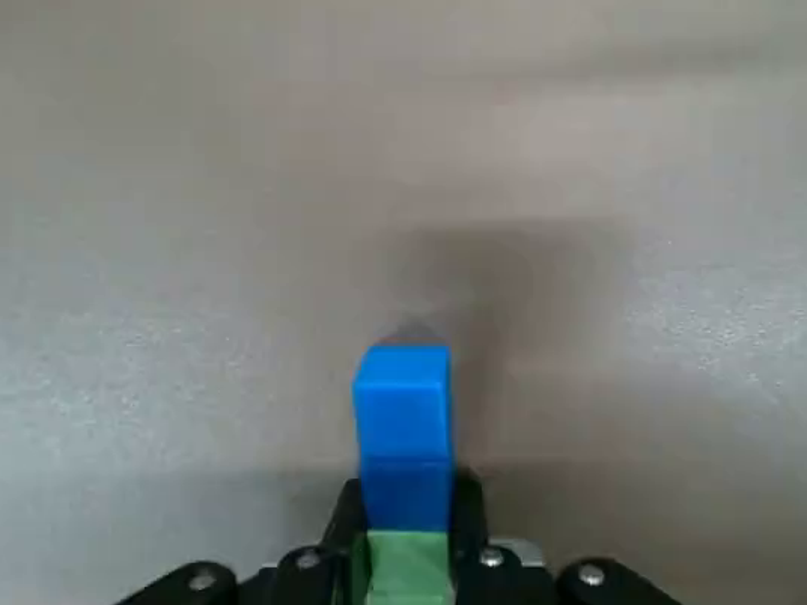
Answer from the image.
What do the fingertips have to move, sideways, up/down and forward/back, to reach the blue cube at 402,405, in cm? Return JSON. Count right and up and forward as positive.
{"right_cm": -0.1, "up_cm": 3.6, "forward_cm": -2.8}
